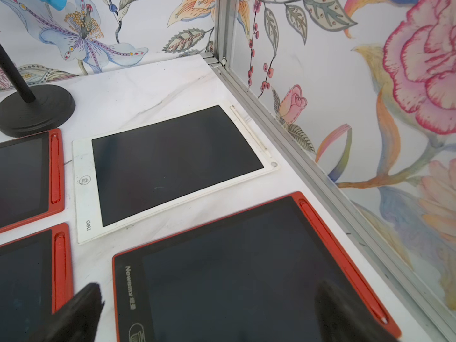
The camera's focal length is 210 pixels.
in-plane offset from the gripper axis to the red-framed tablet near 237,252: 1.2 inches right, 2.9 inches down
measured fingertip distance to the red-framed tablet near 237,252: 5.2 inches
